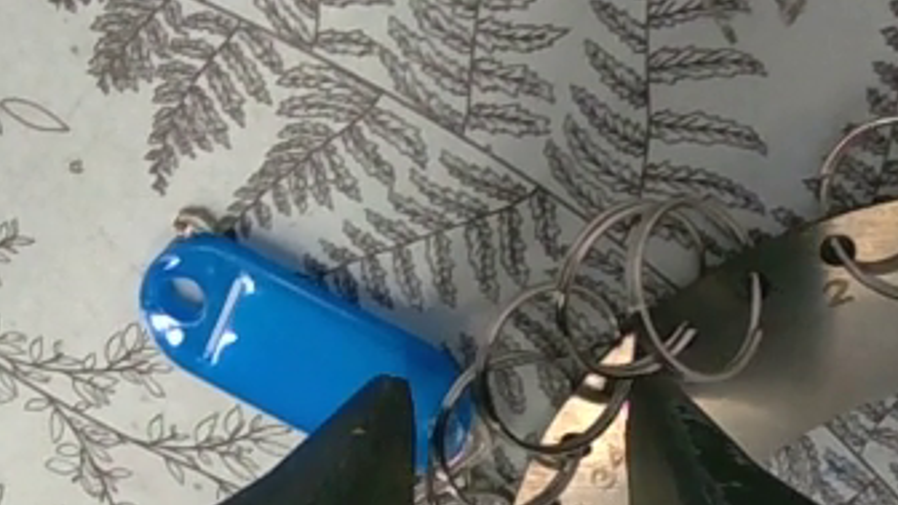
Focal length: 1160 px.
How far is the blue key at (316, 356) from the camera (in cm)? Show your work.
Real size ≈ 4.9 cm
Edge pixels: (145, 271), (468, 433)
Apparent size = √((468 − 145)² + (433 − 271)²) = 361 px
Depth = focal length × real size / apparent size = 1160 × 4.9 / 361 = 15.7 cm
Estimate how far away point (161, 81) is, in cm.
14.8
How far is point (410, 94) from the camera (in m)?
0.145
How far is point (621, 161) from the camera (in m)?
0.145
